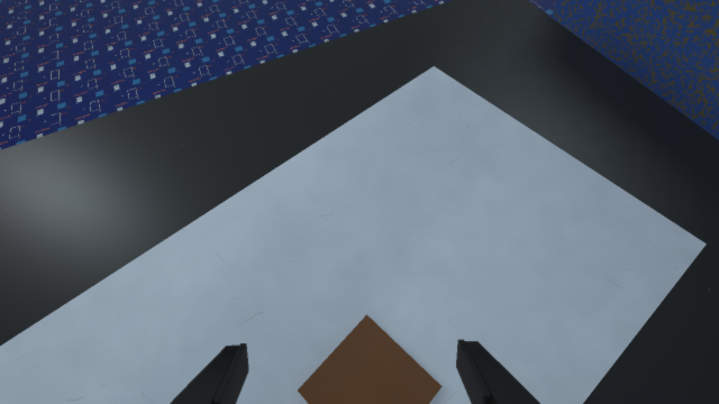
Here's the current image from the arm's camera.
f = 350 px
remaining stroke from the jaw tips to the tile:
4.0 inches
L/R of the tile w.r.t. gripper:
right
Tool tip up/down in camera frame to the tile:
down
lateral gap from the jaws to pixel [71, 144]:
11.1 inches left
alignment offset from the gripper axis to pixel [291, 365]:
1.6 inches left, 3.6 inches down
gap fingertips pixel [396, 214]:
7.4 inches
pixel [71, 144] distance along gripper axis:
10.5 inches
